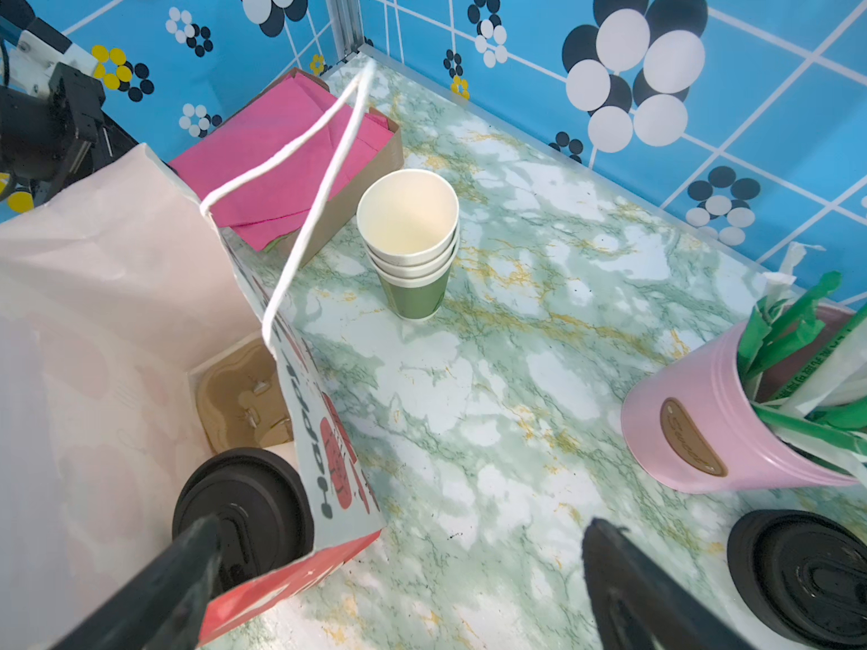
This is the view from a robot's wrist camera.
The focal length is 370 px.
Under 10 centimeters from my fingertips to the pink pot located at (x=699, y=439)?
(A) No (B) Yes
Answer: A
How long is a straight line from the fingertips to the black lid located at (x=814, y=585)?
(A) 399 centimeters (B) 183 centimeters (C) 38 centimeters (D) 84 centimeters
Answer: C
